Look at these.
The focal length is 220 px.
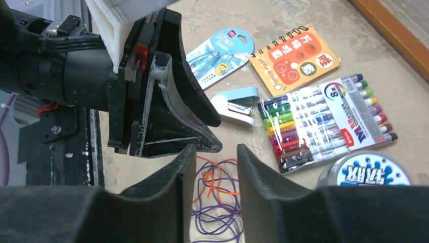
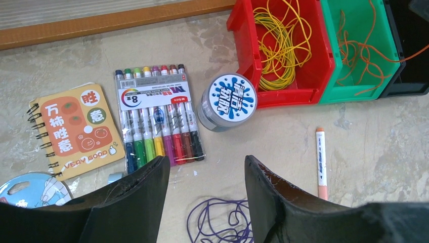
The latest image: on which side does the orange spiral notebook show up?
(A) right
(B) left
B
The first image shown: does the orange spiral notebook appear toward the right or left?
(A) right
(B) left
A
